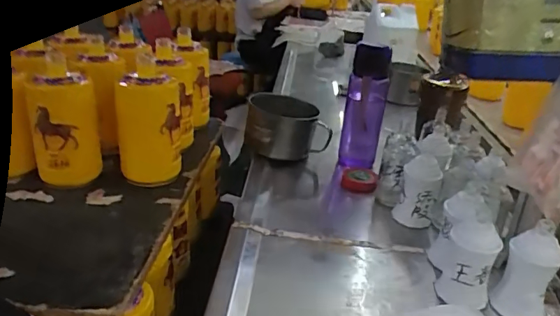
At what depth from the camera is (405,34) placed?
1.27 metres

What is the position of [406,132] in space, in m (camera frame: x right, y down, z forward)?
(0.196, -0.040, 0.743)

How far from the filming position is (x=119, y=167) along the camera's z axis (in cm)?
75.5

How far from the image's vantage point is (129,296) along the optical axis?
50.2cm

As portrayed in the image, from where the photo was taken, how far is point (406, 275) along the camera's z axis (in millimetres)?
611

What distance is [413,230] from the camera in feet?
2.31

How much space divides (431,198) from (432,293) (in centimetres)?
15.3

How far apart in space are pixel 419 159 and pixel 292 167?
27.3cm

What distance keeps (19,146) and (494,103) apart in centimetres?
102.4

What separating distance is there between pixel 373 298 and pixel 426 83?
1.502 feet

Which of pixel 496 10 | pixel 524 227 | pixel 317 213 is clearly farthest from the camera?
pixel 317 213

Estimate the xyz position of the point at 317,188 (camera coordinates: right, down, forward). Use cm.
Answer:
(6.7, 5.5, 86.0)

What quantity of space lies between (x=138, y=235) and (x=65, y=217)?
0.12 metres

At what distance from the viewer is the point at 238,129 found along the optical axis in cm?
195.8

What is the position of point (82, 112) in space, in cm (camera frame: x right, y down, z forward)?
(-27.8, -6.4, 67.4)

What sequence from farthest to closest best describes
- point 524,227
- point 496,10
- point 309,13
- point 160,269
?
point 309,13 → point 160,269 → point 524,227 → point 496,10

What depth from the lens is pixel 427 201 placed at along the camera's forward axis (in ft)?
2.23

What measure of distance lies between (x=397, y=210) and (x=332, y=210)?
0.15 metres

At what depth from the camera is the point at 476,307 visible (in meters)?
0.55

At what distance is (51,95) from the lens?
636 millimetres

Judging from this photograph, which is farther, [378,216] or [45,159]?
[378,216]

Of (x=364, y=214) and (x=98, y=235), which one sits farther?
(x=364, y=214)

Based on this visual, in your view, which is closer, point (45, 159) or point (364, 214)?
point (45, 159)
